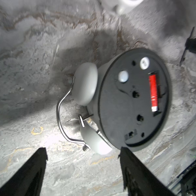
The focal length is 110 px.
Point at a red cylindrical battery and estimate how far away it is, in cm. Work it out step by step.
Pixel: (153, 92)
Edges: (152, 73), (155, 111)
Span in pixels = sqrt((155 - 152)**2 + (111 - 73)**2) = 38 px
True span ~ 4.7 cm
Distance from the camera = focal length * true span / span in pixels = 110 * 4.7 / 38 = 13.6 cm
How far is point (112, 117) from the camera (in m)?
0.118
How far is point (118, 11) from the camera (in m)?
0.142
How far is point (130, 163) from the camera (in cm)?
7.6
